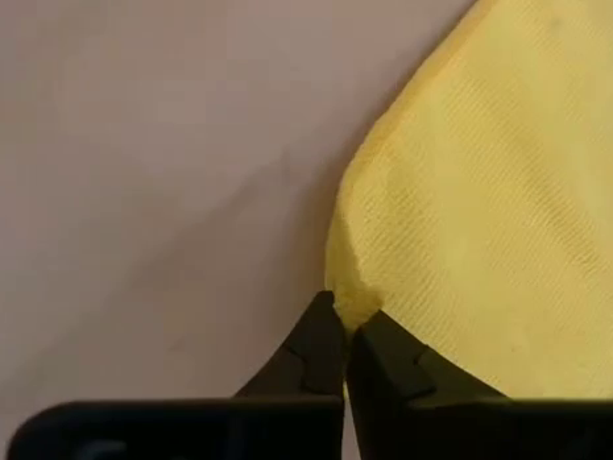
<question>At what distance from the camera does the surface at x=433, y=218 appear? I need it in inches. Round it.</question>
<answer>5</answer>
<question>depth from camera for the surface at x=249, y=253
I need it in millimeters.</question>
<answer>120</answer>
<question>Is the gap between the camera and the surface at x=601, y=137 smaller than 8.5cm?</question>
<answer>No.</answer>
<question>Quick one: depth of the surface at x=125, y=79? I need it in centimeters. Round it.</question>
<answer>11</answer>
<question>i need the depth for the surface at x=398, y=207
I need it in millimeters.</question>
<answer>128</answer>
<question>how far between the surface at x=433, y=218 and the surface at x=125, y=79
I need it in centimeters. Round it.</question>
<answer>10</answer>
